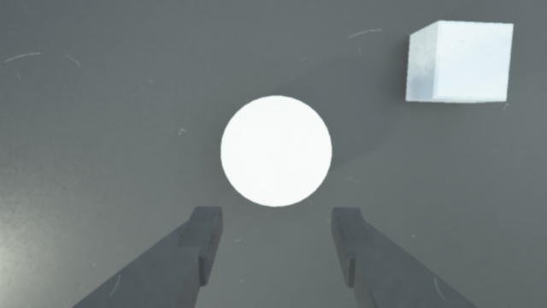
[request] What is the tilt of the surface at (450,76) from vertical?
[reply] 90 degrees
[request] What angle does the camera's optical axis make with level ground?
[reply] 83 degrees
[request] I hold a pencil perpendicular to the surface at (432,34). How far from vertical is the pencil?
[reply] 90 degrees
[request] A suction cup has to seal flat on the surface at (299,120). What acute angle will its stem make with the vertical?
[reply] 0 degrees
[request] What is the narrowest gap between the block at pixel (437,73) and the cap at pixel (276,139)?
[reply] 4 centimeters
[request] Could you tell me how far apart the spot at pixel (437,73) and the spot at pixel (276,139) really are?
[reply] 7 centimeters
